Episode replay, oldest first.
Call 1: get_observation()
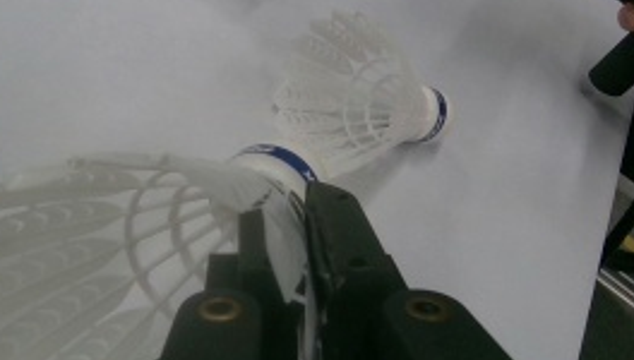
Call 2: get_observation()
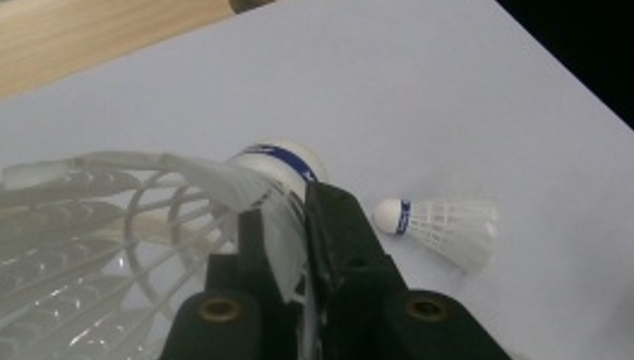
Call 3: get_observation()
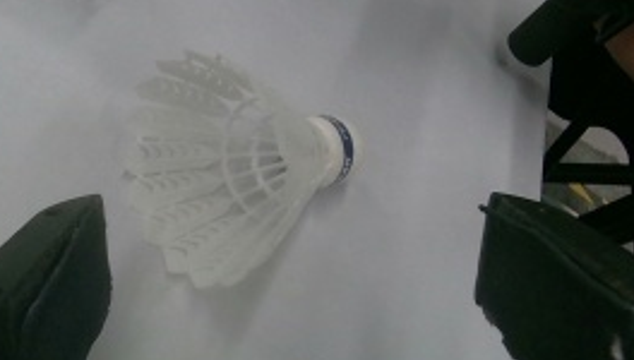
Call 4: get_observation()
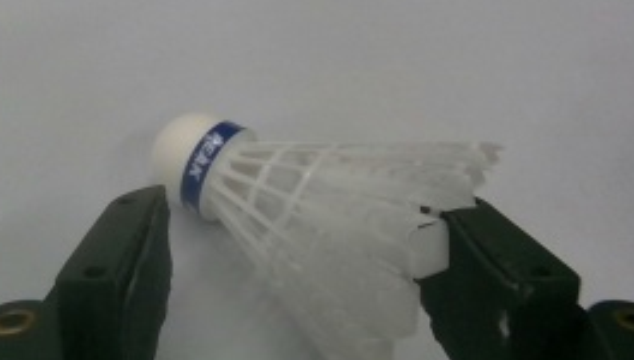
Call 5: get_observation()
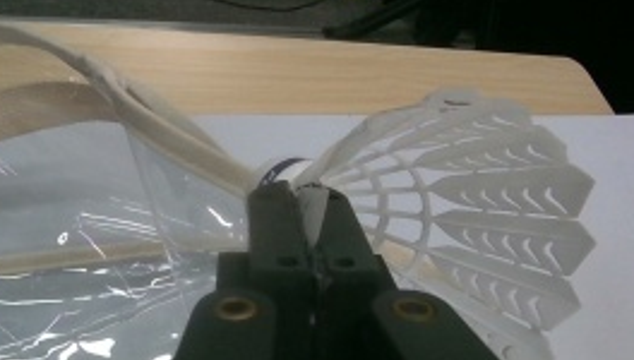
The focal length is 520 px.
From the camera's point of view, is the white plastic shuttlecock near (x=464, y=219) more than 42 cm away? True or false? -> false
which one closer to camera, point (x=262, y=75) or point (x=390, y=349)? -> point (x=390, y=349)
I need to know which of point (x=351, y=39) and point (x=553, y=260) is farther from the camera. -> point (x=351, y=39)
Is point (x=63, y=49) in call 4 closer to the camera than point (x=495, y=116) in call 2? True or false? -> true
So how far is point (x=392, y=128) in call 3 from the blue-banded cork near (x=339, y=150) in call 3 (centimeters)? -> 6.6 cm
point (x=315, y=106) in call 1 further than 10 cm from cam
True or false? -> true
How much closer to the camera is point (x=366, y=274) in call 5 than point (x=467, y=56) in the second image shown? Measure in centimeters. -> 45.2 cm
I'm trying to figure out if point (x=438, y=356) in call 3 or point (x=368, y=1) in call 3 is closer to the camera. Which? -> point (x=438, y=356) in call 3
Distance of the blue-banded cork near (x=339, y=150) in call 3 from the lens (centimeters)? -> 17.6 cm
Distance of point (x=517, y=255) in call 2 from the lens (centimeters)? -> 43.4 cm
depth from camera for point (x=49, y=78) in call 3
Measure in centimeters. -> 16.3 cm
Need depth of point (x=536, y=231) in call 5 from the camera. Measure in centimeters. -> 17.1 cm
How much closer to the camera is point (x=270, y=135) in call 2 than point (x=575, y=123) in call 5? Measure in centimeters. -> 18.4 cm
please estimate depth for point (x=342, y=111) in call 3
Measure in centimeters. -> 22.5 cm
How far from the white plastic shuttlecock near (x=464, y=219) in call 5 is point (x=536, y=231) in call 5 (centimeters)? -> 2.1 cm
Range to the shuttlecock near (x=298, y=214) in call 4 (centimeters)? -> 9.6 cm
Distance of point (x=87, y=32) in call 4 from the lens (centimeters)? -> 16.1 cm
